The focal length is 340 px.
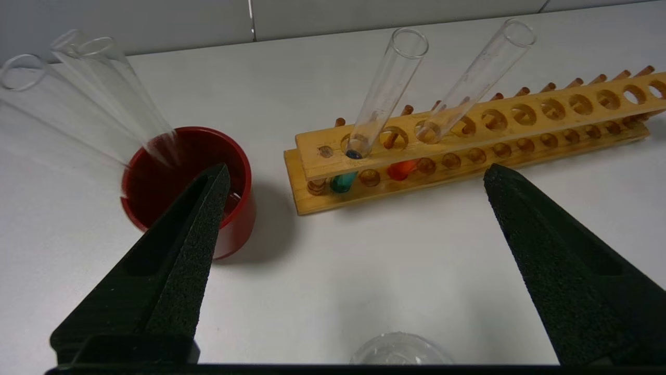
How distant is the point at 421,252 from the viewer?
1.021 ft

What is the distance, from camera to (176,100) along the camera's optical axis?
13.71 inches

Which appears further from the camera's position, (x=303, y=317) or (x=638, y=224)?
(x=638, y=224)

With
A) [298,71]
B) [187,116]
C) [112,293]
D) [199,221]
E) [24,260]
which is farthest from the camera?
[298,71]

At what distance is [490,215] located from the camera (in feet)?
1.097

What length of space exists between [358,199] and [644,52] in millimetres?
483

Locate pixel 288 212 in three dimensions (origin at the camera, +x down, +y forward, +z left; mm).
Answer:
(25, 313, 38)

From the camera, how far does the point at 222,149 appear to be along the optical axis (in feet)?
0.800

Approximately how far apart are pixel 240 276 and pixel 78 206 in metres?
0.159

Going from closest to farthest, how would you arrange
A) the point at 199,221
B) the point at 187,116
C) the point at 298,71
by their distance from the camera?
the point at 199,221 → the point at 187,116 → the point at 298,71

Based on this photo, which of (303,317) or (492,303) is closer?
(303,317)

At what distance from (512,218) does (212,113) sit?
313 mm

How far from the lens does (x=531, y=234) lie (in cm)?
9.4

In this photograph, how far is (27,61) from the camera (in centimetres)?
33.6

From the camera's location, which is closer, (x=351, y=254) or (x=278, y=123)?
(x=351, y=254)

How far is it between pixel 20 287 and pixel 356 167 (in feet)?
0.927

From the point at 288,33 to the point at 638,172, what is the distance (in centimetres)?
43.3

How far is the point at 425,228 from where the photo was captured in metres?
0.322

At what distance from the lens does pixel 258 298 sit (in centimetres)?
28.0

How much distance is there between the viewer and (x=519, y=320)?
295 mm

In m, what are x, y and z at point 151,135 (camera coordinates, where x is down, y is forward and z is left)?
(-0.032, 0.217, 0.116)

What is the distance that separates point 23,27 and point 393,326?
1.419 ft

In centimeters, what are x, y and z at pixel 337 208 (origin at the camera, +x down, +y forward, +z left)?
(2.2, 31.9, -0.7)
